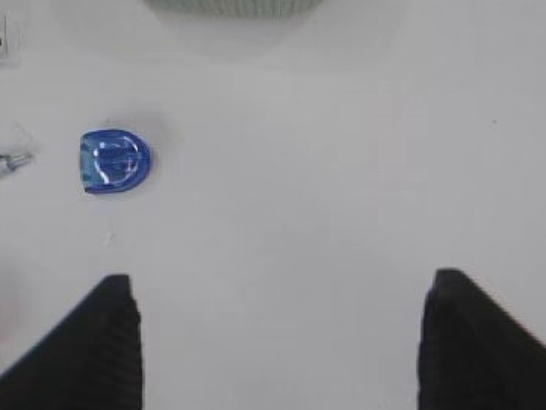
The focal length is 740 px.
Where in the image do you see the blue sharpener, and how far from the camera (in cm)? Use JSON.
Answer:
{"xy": [112, 161], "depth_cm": 43.8}

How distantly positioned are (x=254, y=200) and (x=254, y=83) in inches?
2.89

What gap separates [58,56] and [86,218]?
10.5 cm

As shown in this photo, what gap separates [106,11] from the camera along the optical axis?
467 mm

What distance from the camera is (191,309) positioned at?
0.443 metres

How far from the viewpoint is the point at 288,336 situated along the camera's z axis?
1.444 ft

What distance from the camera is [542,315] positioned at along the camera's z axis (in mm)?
438

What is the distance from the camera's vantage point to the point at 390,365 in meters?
0.437

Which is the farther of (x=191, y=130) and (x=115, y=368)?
(x=191, y=130)

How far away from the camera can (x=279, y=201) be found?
0.449 m

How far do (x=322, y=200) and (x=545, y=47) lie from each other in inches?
6.69

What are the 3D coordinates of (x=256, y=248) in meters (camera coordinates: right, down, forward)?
(-0.010, 0.026, 0.446)

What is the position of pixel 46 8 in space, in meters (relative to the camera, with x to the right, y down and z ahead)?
(-0.145, -0.125, 0.468)

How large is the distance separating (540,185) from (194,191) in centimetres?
20.9

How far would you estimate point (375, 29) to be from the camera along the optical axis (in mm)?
461

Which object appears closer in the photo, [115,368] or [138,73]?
[115,368]

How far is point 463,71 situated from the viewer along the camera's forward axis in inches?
17.96
